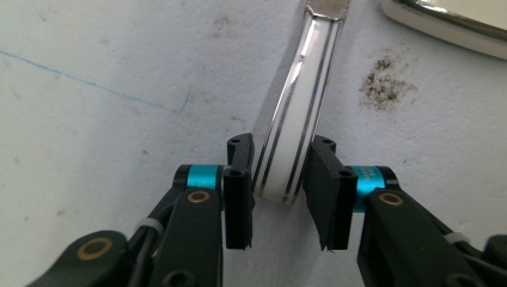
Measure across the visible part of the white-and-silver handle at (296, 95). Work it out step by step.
Physical span ≈ 1.6 cm
Endpoints: (282, 92), (322, 103)
Span in the image = √((322 - 282)² + (103 - 92)²) = 41 px
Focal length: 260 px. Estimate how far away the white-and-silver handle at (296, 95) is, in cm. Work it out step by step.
Distance = focal length · physical span / span in the image = 260 · 1.6 / 41 = 10.1 cm
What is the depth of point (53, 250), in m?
0.122
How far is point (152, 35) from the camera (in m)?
0.114
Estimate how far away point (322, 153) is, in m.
0.081
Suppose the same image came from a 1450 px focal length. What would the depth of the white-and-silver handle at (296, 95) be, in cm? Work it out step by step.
Distance = focal length · physical span / span in the image = 1450 · 1.6 / 41 = 56.6 cm
